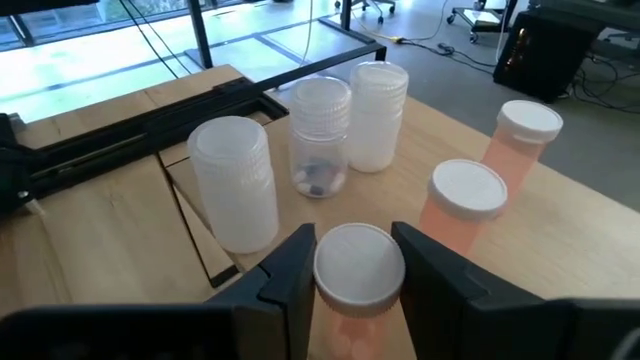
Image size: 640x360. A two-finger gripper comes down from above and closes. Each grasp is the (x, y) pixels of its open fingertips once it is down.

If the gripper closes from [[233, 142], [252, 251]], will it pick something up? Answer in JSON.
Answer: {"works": true}

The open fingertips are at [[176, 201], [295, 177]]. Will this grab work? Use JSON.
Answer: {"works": true}

